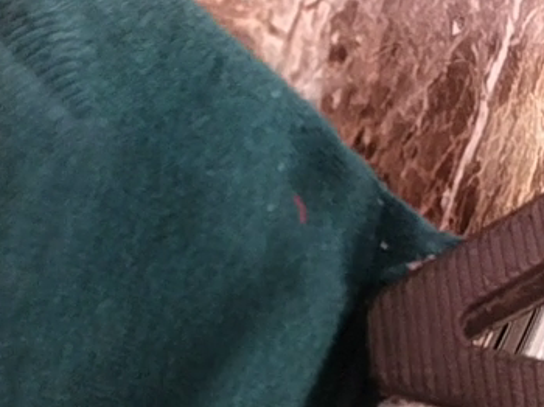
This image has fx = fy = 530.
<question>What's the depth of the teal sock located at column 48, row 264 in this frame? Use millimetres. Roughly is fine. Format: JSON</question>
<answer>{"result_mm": 45}</answer>
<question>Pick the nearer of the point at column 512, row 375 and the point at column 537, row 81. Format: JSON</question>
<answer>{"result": "point at column 512, row 375"}</answer>
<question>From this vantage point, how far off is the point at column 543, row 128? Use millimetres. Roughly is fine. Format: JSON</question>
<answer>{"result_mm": 164}</answer>
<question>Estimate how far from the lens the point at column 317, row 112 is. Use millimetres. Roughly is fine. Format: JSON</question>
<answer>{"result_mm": 72}</answer>
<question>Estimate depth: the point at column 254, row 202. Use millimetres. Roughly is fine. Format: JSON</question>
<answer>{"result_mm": 63}</answer>
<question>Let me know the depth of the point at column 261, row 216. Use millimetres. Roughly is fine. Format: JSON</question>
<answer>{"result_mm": 64}</answer>
